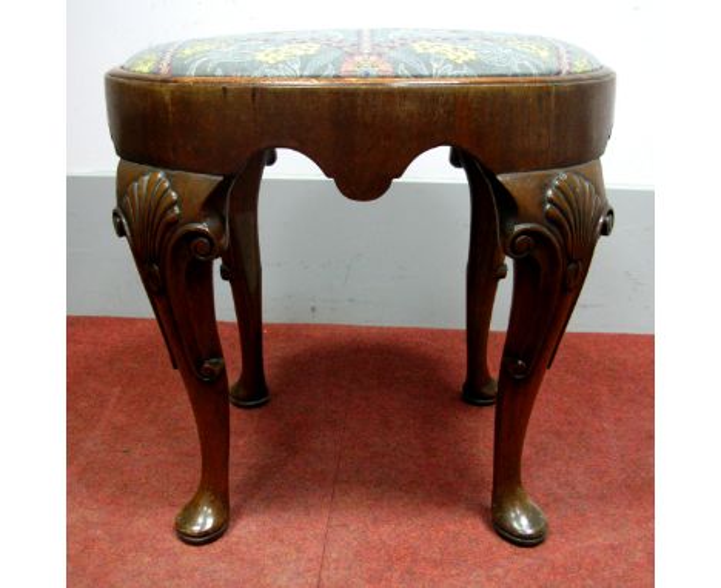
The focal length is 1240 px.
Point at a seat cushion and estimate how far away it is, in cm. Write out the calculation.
Position in the image: (364, 57)
Opposite edges: (124, 66), (590, 57)
Apparent span = √((590 - 124)² + (66 - 57)²) = 466 px
Actual span ≈ 48.0 cm
Depth = focal length · actual span / apparent span = 1240 · 48.0 / 466 = 127.7 cm
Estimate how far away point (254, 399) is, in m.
1.749
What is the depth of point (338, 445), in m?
1.633
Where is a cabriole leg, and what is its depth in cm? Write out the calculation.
Position in the image: (538, 313)
Opposite edges: (504, 534), (560, 171)
Apparent span = √((560 - 504)² + (534 - 171)²) = 367 px
Actual span ≈ 39.6 cm
Depth = focal length · actual span / apparent span = 1240 · 39.6 / 367 = 133.8 cm
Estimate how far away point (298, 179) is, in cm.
200.6
